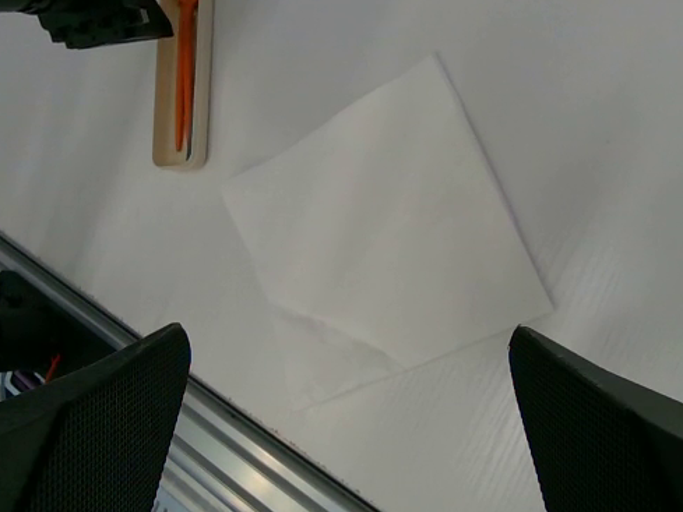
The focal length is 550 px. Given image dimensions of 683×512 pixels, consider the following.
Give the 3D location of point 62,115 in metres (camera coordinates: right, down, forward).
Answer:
(-0.295, -0.149, 0.586)

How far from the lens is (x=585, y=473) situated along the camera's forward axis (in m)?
0.098

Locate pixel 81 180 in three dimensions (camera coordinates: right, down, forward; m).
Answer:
(-0.265, -0.077, 0.565)

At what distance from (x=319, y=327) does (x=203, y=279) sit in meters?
0.124

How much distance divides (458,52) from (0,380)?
0.583 m

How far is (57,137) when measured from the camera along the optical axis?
58.7 centimetres

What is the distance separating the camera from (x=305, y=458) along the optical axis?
42.0cm

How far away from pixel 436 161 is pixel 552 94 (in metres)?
0.086

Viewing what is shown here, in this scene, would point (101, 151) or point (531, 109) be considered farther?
point (101, 151)

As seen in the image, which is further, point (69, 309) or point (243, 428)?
point (69, 309)

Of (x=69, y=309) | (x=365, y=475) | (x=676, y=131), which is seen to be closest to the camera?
(x=676, y=131)

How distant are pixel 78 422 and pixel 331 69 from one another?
1.263 ft

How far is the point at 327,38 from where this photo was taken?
436mm

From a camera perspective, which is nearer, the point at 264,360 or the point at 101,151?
the point at 264,360

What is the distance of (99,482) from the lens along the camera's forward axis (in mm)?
98

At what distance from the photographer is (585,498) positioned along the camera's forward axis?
0.098 metres

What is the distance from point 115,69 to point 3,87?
0.185m

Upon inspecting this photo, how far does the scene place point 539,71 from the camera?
35.7 centimetres

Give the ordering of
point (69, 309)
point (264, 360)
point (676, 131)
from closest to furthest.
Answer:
point (676, 131), point (264, 360), point (69, 309)

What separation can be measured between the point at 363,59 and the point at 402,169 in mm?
94

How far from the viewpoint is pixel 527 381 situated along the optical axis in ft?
0.437

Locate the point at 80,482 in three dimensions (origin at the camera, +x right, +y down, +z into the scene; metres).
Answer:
(-0.044, 0.038, 0.091)

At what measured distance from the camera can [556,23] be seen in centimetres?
35.4
